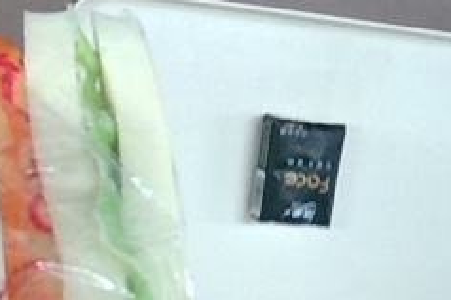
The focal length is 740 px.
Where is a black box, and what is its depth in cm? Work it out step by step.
Location: (302, 168)
Edges: (288, 224), (304, 123)
Apparent span = sqrt((304 - 288)^2 + (224 - 123)^2) = 102 px
True span: about 6.9 cm
Distance from the camera = focal length * true span / apparent span = 740 * 6.9 / 102 = 50.1 cm
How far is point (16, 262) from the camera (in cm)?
11.7
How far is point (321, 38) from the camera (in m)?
0.51
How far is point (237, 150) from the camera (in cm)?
51.3
